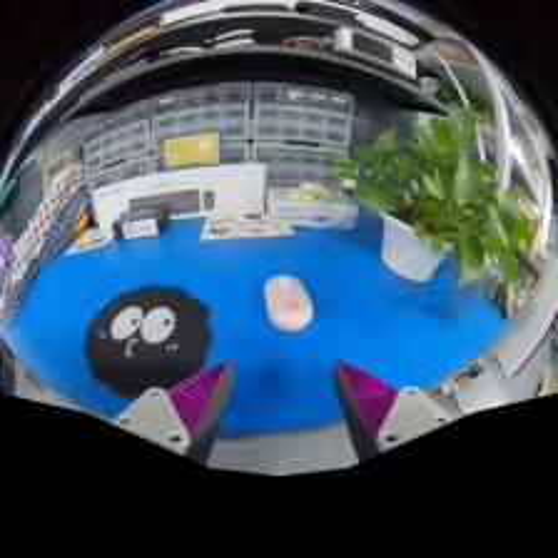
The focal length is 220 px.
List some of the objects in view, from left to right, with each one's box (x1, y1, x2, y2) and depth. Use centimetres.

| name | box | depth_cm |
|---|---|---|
| black mouse pad | [85, 286, 212, 399] | 24.1 |
| small black box | [112, 204, 169, 242] | 43.8 |
| yellow card | [164, 132, 222, 169] | 43.8 |
| sticker sheet | [202, 214, 294, 239] | 51.6 |
| pink computer mouse | [264, 277, 314, 331] | 26.5 |
| white and blue box | [267, 187, 359, 229] | 51.1 |

